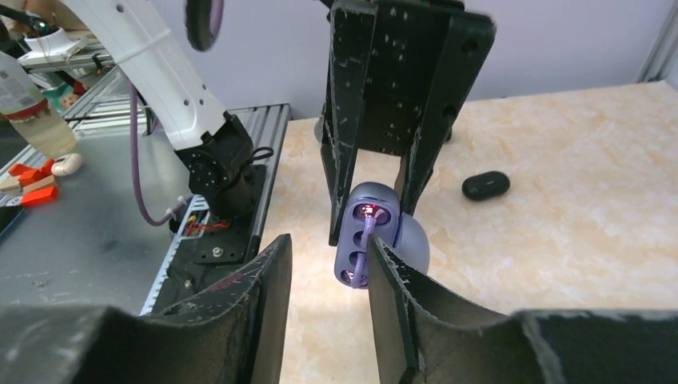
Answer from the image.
| depth reading for the spot at (354, 27) (millimetres) | 161 |
| the spot at (80, 117) depth value (millimetres) | 836 |
| 3D dist the spot at (354, 27) to the spot at (397, 42) (millimetres) | 26 |
| depth reading for the spot at (657, 101) (millimetres) | 586 |
| the spot at (405, 158) depth (millimetres) | 192 |
| range the spot at (468, 70) to the spot at (80, 117) (millimetres) | 975 |
